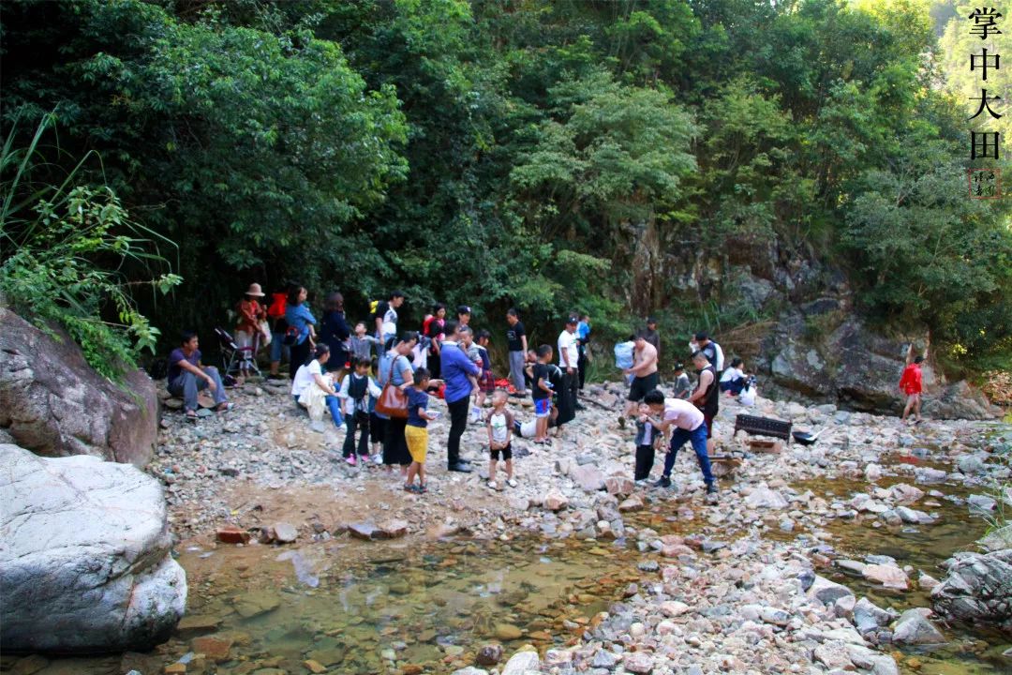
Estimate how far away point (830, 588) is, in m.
6.445
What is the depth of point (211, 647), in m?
5.504
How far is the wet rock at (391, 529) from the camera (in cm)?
787.5
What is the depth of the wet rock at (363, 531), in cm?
781.6
